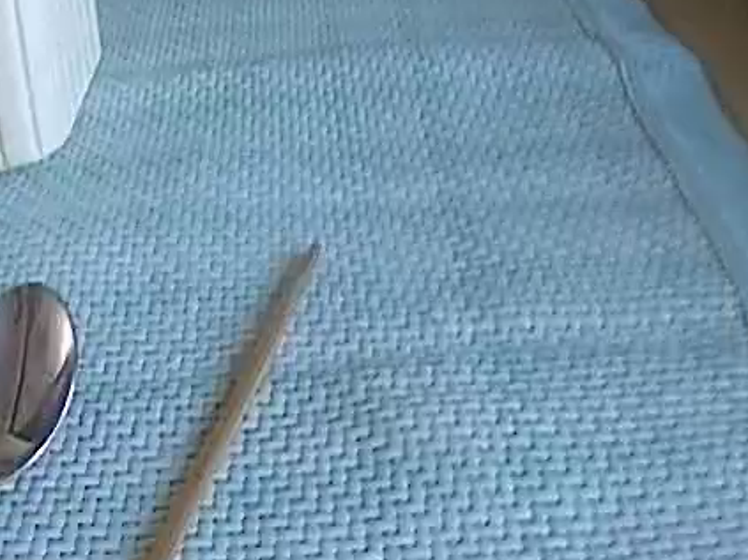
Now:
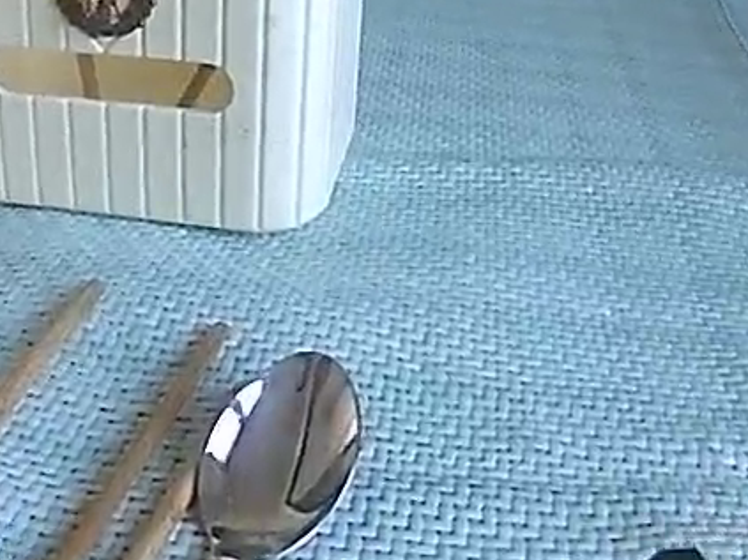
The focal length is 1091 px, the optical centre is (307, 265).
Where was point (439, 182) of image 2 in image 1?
[181, 93]
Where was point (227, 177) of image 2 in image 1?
out of view
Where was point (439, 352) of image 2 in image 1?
[168, 261]
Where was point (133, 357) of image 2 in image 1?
out of view
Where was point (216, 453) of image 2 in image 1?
out of view
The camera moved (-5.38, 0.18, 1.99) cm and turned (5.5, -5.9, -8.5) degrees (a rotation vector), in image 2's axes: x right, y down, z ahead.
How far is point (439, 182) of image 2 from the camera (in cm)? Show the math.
Match in image 1: (181, 93)
Lens distortion: small
Without the rotation = (181, 93) rotated by (-5.5, 5.9, 8.5) degrees = (313, 191)
Parallax in x = 313 - 439 = -126 px
Pixels from centre = 313 - 307 = 6 px
Depth = (focal length * move right - pixels from centre * move ahead) / parallax = (1091 * (-5.38) - 6 * 1.99) / (-126) = (-5869.58 - 11.94) / (-126) = -5881.52 / (-126) = 46.7 cm
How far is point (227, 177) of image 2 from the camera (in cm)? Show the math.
Match in image 1: out of view, so can't triangulate
Depth by eye: about 40.3 cm
